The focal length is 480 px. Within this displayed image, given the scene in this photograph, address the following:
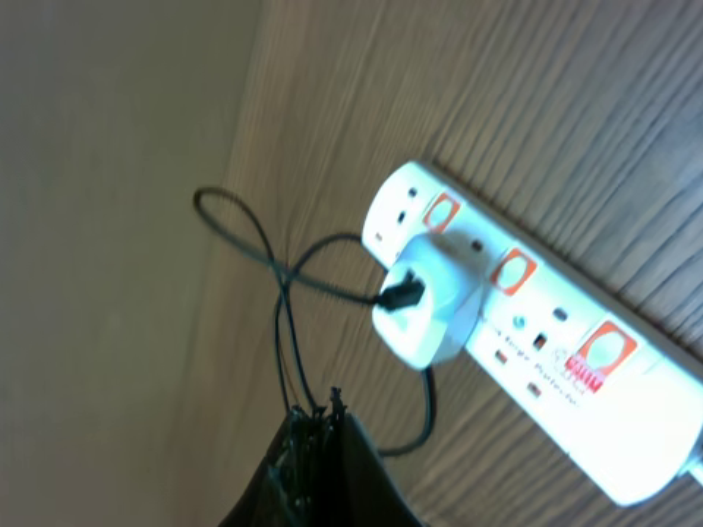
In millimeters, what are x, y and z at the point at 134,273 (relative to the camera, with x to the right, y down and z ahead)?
(-265, 12, 567)

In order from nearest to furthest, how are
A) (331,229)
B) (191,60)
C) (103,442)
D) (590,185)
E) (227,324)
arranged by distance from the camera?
(590,185) < (331,229) < (191,60) < (227,324) < (103,442)

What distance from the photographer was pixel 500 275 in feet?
0.803

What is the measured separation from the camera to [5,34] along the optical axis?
0.357 metres

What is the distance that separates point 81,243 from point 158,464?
538 millimetres

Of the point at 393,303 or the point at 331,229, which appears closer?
the point at 393,303

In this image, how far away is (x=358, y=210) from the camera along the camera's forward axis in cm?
36.5

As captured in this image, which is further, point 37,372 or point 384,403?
point 37,372

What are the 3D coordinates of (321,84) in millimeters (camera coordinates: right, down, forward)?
(-24, -145, 383)

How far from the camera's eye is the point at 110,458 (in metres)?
0.776

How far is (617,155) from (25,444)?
789 millimetres

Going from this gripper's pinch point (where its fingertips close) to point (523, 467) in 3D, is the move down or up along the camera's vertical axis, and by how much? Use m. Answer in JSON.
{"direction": "down", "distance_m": 0.083}

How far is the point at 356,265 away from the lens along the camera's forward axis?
1.227ft

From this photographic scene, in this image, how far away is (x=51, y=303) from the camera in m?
0.533

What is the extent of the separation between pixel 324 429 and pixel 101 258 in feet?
1.739

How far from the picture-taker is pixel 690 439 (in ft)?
0.613

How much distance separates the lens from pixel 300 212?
427mm

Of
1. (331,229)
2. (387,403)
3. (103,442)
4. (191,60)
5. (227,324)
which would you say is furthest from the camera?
(103,442)

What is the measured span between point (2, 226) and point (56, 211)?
4.9cm

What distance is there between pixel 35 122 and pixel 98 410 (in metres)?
0.456

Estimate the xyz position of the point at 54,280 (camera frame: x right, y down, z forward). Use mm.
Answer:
(-332, 19, 516)

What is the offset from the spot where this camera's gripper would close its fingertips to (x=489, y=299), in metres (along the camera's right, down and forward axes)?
(0.075, -0.016, 0.154)

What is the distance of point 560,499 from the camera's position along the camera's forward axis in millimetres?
260

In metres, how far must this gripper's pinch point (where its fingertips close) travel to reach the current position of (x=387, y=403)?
0.279

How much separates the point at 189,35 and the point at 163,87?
54mm

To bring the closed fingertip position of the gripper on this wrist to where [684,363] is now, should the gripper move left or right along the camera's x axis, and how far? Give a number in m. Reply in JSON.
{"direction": "right", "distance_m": 0.138}
